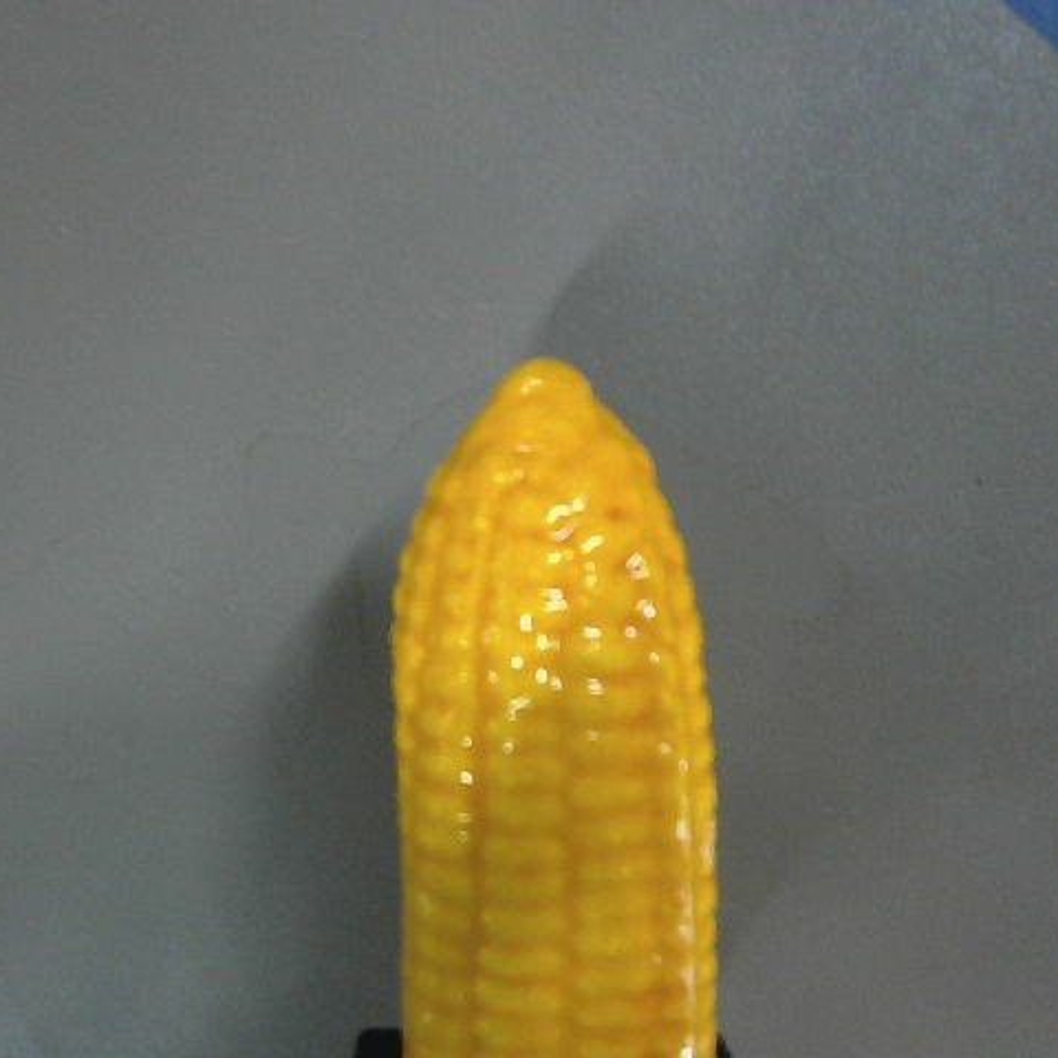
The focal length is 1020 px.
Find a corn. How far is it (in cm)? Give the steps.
Location: (554, 748)
Endpoints: (397, 715), (708, 706)
Size in pixels = sqrt((708 - 397)^2 + (715 - 706)^2) = 311 px
Physical size ≈ 4.0 cm
Depth = focal length * physical size / size in pixels = 1020 * 4.0 / 311 = 13.1 cm
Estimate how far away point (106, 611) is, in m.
0.189
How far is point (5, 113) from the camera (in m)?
0.181
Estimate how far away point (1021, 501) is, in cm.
17.3
